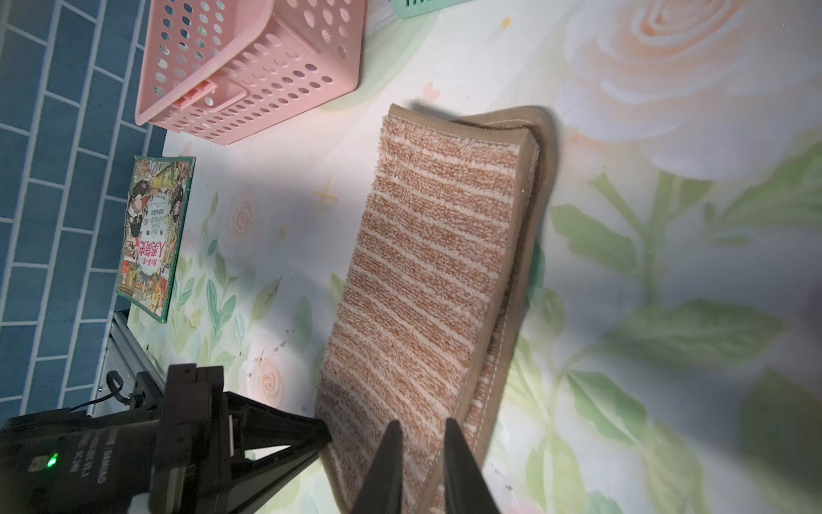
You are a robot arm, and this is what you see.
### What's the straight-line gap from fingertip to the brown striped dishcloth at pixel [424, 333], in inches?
The brown striped dishcloth at pixel [424, 333] is 3.5 in away.

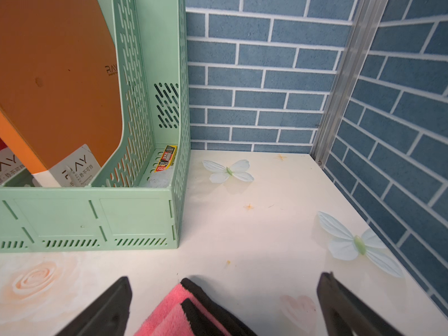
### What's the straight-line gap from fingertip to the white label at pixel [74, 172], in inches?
The white label at pixel [74, 172] is 8.4 in away.

